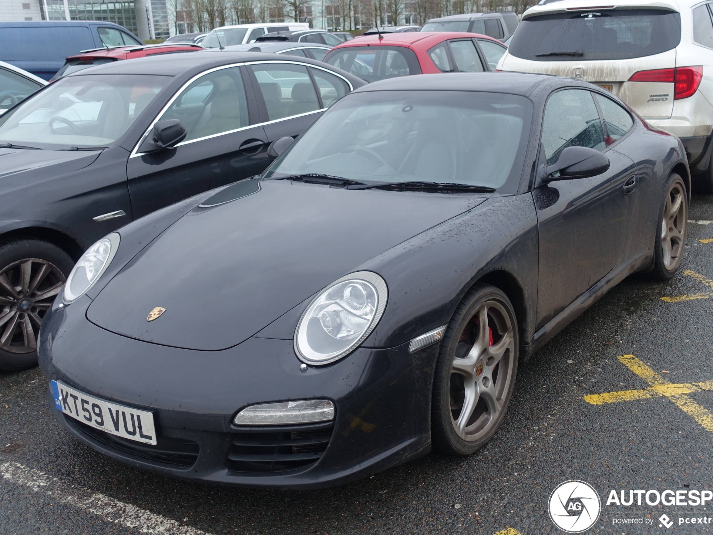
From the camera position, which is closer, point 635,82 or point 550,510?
point 550,510

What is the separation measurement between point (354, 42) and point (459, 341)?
6.86 meters

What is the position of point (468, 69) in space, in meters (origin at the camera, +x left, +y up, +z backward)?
(-1.44, 2.53, -8.87)

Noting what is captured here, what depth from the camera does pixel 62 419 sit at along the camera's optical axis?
8.47 feet

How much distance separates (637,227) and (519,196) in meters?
1.26

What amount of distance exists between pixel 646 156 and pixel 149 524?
3.31 metres

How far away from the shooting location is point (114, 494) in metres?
2.60

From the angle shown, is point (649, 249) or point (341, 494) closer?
point (341, 494)

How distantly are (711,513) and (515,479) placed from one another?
0.66m

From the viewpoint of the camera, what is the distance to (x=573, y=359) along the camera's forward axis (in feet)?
11.8

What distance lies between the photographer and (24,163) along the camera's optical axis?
4021 mm

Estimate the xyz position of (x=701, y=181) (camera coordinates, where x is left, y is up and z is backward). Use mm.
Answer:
(-3211, 801, -6443)

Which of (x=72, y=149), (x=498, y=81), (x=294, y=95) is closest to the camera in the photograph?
(x=498, y=81)

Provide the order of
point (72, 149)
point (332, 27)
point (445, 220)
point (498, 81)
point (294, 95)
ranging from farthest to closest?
1. point (332, 27)
2. point (294, 95)
3. point (72, 149)
4. point (498, 81)
5. point (445, 220)

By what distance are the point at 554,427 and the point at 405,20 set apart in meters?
55.2

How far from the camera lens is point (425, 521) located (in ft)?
7.86

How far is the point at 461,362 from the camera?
261cm

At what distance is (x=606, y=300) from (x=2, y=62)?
6299mm

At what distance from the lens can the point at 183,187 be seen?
177 inches

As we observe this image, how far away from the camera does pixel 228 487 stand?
2.39 meters

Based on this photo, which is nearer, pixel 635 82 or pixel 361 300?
pixel 361 300

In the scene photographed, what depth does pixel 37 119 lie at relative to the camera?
4.77 meters

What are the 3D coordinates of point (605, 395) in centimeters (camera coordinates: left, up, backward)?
(-115, -59, -321)
